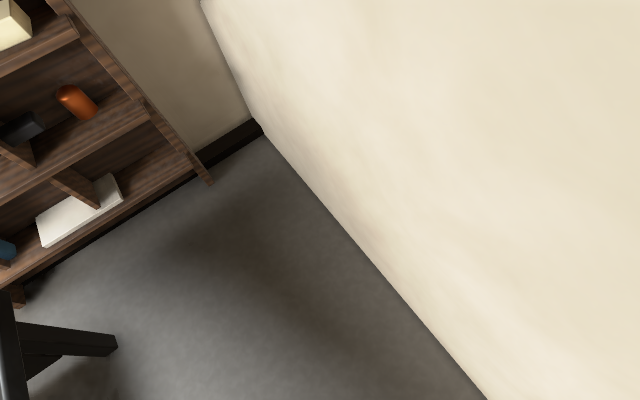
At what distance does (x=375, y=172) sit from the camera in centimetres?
101.2

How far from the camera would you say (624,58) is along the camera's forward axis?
1.012 ft

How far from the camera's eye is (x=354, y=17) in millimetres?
629

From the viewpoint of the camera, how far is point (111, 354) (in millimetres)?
1825

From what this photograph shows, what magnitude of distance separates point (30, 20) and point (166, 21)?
60.7cm

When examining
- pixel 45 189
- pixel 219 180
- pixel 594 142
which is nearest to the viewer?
pixel 594 142

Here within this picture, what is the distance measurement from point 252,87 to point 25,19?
0.939 metres

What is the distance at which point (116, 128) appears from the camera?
146.0 centimetres

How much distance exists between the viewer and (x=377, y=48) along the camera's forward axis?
626 millimetres

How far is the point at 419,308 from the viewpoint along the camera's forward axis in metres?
1.571

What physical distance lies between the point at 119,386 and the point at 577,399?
6.623ft

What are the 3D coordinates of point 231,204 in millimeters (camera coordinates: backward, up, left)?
(-2177, -30, 595)

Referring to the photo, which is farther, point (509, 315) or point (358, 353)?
point (358, 353)

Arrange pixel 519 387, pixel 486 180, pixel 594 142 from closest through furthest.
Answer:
pixel 594 142 < pixel 486 180 < pixel 519 387

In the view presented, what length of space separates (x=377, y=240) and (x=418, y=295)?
301mm

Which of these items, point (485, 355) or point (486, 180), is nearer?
point (486, 180)

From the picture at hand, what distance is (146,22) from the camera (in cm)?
159.9

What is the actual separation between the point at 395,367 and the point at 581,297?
124.6cm

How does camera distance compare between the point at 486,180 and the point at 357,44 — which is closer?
the point at 486,180

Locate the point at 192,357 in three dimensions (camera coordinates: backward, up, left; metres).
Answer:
(-1.759, -0.855, 0.692)

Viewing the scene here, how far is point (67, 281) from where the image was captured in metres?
2.077

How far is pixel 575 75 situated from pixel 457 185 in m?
0.335

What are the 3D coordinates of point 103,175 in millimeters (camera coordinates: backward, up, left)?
(-1858, 140, 1241)
